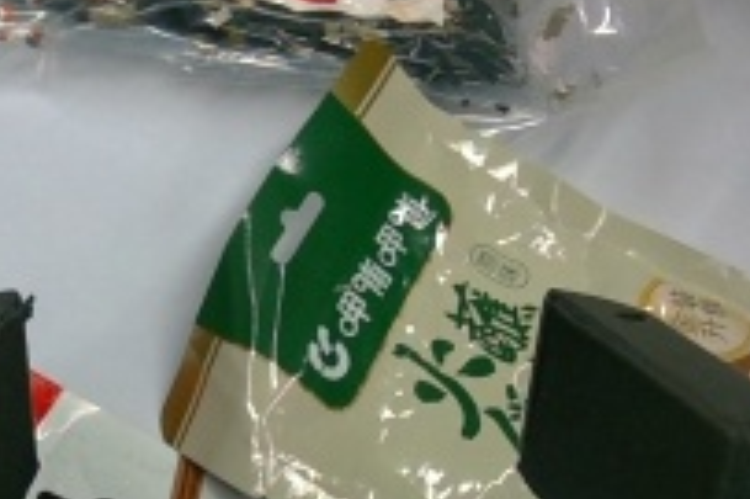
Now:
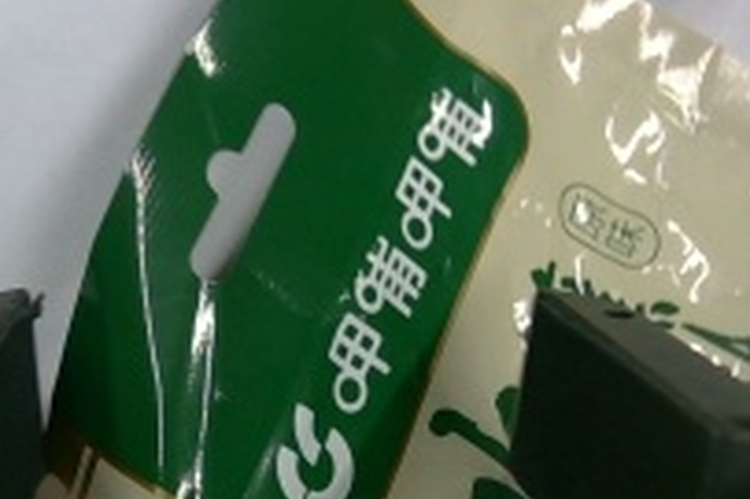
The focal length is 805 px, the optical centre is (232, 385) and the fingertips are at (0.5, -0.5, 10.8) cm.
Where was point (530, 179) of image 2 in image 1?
[453, 239]
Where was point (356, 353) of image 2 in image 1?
[352, 309]
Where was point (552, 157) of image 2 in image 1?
[466, 230]
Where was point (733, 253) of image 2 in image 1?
[573, 283]
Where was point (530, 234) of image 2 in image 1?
[453, 266]
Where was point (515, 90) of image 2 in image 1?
[444, 196]
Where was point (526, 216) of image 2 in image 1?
[451, 257]
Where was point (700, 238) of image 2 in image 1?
[554, 275]
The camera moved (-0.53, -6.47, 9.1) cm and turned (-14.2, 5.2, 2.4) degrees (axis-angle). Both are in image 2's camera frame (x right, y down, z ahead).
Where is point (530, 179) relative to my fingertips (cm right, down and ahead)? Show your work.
In image 1: (453, 239)
Lens distortion: small
Corrected for the turn = (453, 239) rotated by (14.2, -5.2, -2.4) degrees = (379, 16)
Disparity in y = 16 - 179 = -163 px
Pixels from centre = 16 - 385 = -369 px
Depth = (focal length * move down - pixels from centre * move ahead) / disparity = (805 * (-6.47) - (-369) * 9.1) / (-163) = (-5208.35 - (-3357.9)) / (-163) = -1850.45 / (-163) = 11.4 cm
Right of the camera = (x - centre x) * depth / focal length = (530 - 232) * 11.4 / 805 = 4.2 cm
Down from the camera = (y - centre y) * depth / focal length = (179 - 385) * 11.4 / 805 = -2.9 cm
From the fingertips = (right, down, depth) - fingertips = (4.2, -2.9, 11.4) - (0.5, -0.5, 10.8) = (3.7, -2.4, 0.6) cm
Would closing now pinch that exact spot? no
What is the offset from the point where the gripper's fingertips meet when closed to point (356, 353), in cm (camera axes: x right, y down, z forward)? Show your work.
In image 1: (352, 309)
Lens distortion: small
Corrected for the turn = (352, 309) rotated by (14.2, -5.2, -2.4) degrees = (275, 96)
Disparity in y = 96 - 353 = -257 px
Pixels from centre = 96 - 385 = -289 px
Depth = (focal length * move down - pixels from centre * move ahead) / disparity = (805 * (-6.47) - (-289) * 9.1) / (-257) = (-5208.35 - (-2629.9)) / (-257) = -2578.45 / (-257) = 10.0 cm
Right of the camera = (x - centre x) * depth / focal length = (356 - 232) * 10.0 / 805 = 1.5 cm
Down from the camera = (y - centre y) * depth / focal length = (353 - 385) * 10.0 / 805 = -0.4 cm
From the fingertips = (right, down, depth) - fingertips = (1.5, -0.4, 10.0) - (0.5, -0.5, 10.8) = (1.0, 0.1, -0.8) cm
Would closing now pinch that exact spot? yes
